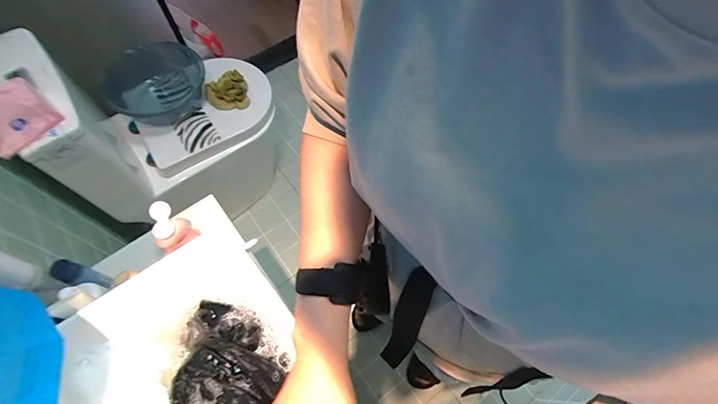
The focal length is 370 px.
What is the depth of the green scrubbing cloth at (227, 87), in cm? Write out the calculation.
Edges: (204, 89), (248, 89)
True size ≈ 13.2 cm
Apparent size = 248 - 204 = 44 px
Depth = focal length * true size / apparent size = 370 * 13.2 / 44 = 111.0 cm
